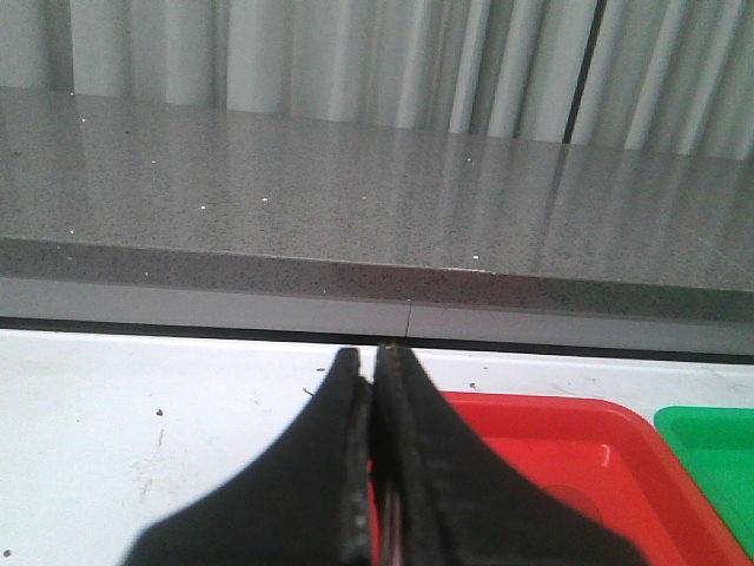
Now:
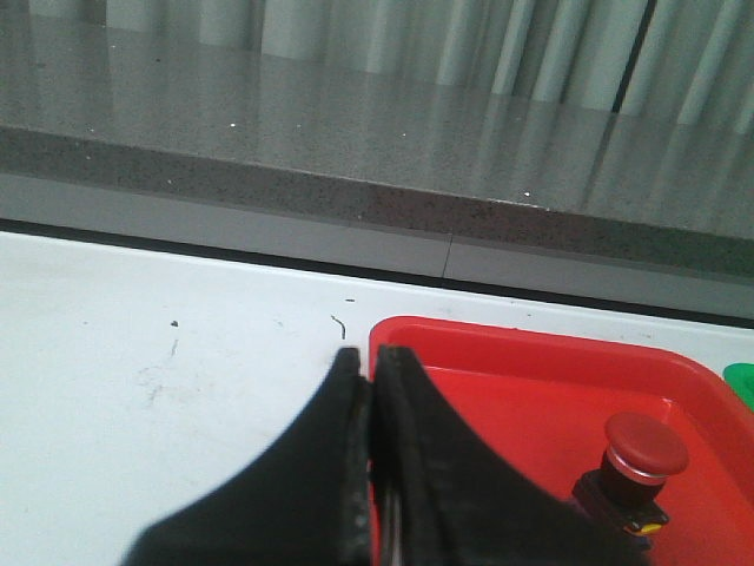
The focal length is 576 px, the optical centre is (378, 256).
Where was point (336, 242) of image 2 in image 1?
[305, 314]
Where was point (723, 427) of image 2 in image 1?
[652, 472]
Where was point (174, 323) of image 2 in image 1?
[159, 412]
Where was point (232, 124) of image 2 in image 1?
[202, 206]
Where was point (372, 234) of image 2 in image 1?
[338, 304]
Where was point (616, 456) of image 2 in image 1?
hidden
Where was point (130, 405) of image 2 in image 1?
[124, 501]
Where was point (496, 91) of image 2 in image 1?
[453, 130]
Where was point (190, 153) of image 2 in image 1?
[164, 248]
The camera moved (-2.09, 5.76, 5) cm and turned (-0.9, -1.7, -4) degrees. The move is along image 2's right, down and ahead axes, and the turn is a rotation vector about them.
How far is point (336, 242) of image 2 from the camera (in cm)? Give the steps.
In image 1: (305, 314)
Lens distortion: small
With the camera's turn undone = (305, 314) rotated by (0.9, 1.7, 4) degrees = (319, 300)
Shift in y = 300 − 242 = 58 px
Pixels from centre = 300 − 256 = 44 px
Depth = (focal length × move down − pixels from centre × move ahead) / shift = (576 × 5.76 − 44 × 5) / 58 = (3317.76 − 220) / 58 = 3097.76 / 58 = 53.4 cm
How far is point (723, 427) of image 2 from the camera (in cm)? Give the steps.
In image 1: (652, 472)
Lens distortion: small
With the camera's turn undone = (652, 472) rotated by (0.9, 1.7, 4) degrees = (656, 484)
Shift in x = 656 − 723 = -67 px
Pixels from centre = 656 − 378 = 278 px
Depth = (focal length × move right − pixels from centre × move ahead) / shift = (576 × (-2.09) − 278 × 5) / (-67) = (-1203.84 − 1390) / (-67) = -2593.84 / (-67) = 38.7 cm
